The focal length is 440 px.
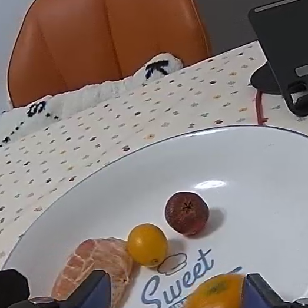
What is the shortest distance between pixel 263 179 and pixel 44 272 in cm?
14.4

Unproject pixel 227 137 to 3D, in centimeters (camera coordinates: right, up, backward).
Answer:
(4.7, 1.1, -27.9)

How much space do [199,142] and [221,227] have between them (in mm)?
63

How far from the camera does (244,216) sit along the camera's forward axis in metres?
0.251

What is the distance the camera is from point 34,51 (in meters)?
0.895

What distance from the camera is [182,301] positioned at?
0.221 metres

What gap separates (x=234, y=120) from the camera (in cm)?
37.6

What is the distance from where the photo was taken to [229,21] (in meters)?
1.704

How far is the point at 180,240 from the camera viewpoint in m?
0.262

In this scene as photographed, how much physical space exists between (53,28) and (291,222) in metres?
0.779

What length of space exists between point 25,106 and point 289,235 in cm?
77.8

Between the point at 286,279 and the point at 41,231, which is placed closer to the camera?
the point at 286,279

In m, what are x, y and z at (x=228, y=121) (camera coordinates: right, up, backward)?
(0.064, 0.028, -0.377)

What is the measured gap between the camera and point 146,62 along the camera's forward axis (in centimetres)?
82.5

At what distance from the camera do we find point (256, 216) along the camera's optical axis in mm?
245

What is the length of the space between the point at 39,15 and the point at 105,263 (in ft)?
2.544

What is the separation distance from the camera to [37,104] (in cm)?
86.0

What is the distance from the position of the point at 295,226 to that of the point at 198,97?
24.3cm

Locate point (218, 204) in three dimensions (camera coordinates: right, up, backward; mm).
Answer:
(40, -31, -269)
